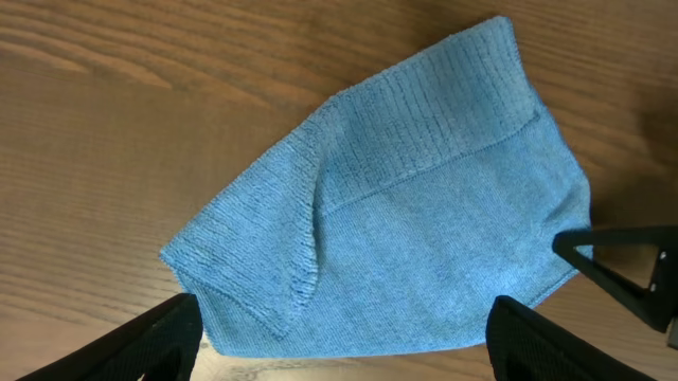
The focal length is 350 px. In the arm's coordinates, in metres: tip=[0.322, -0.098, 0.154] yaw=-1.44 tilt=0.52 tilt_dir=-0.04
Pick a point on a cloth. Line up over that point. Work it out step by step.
Cloth: at (350, 257)
Spot straight below the gripper: (318, 248)
Offset right in the picture ≈ 0.024 m
Offset up in the picture ≈ -0.007 m
Picture right, in the arm's axes = (cos(yaw), sin(yaw)) = (cos(-1.44), sin(-1.44)) = (0.130, -0.991)
Picture up, in the arm's axes = (-sin(yaw), cos(yaw)) = (0.991, 0.130)
Move = offset right × picture right + offset up × picture up = 0.024 × (0.130, -0.991) + (-0.007) × (0.991, 0.130) = (-0.004, -0.025) m
Target = tip + move = (0.322, -0.098) + (-0.004, -0.025) = (0.318, -0.123) m
Distance to move = √((-0.004)² + (-0.025)²) = 0.025 m
Already lined up (within 0.02 m)? 0.025 ≥ 0.02, so no
